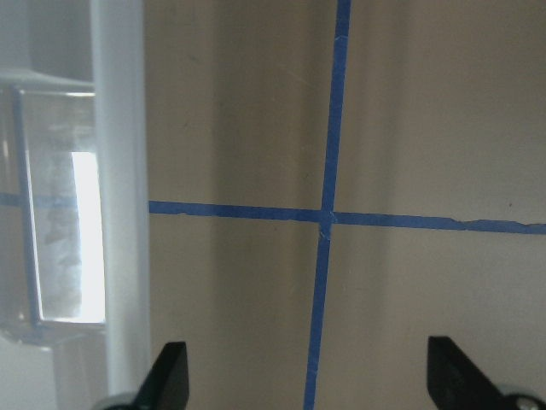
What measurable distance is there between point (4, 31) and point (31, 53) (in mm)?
24

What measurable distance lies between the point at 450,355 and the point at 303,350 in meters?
0.232

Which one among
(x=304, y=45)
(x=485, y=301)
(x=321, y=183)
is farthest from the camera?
(x=485, y=301)

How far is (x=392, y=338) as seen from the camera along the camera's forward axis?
0.343m

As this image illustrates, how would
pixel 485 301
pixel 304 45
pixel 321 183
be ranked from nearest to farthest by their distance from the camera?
pixel 304 45, pixel 321 183, pixel 485 301

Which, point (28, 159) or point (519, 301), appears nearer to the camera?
point (28, 159)

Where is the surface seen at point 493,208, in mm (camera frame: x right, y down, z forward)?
(176, 3, 320)

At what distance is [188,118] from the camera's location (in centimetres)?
30.1

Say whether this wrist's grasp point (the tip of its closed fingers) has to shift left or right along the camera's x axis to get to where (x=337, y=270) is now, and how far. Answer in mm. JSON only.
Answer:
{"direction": "right", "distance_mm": 40}

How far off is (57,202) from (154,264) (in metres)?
0.089

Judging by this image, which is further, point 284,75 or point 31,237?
point 31,237

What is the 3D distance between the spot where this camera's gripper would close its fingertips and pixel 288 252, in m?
0.166

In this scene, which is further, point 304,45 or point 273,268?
point 273,268

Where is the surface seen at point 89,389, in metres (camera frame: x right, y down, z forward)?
(-0.164, 0.163, 0.349)

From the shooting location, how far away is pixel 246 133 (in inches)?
11.97

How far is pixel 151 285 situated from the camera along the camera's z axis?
329 millimetres

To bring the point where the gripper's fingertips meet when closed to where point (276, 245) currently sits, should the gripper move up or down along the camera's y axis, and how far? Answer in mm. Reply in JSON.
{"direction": "up", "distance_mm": 25}

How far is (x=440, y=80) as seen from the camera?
298mm

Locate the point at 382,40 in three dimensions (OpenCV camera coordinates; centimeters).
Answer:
(7.9, -12.1, 29.1)

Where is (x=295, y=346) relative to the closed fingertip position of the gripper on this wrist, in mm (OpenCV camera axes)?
(6, 65, 183)

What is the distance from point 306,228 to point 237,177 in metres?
0.069

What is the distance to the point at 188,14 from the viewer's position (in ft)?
0.936

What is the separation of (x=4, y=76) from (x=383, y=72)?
0.921ft

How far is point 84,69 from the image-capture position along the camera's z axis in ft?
0.957

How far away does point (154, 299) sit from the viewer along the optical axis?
33.2cm

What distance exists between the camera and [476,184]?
1.034ft

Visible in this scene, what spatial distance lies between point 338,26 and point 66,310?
1.030 feet
